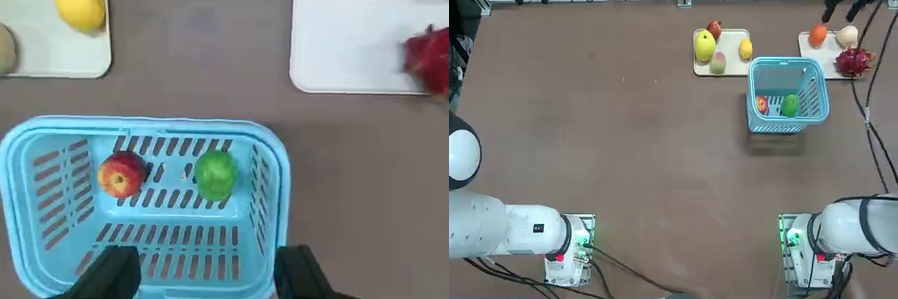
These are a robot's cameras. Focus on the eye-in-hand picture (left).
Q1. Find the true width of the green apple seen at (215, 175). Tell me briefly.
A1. Around 6.7 centimetres, I'd say.

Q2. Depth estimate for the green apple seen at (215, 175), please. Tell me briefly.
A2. Estimated at 46.1 centimetres.

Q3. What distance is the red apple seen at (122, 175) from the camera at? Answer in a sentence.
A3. The red apple seen at (122, 175) sits about 47.1 centimetres away.

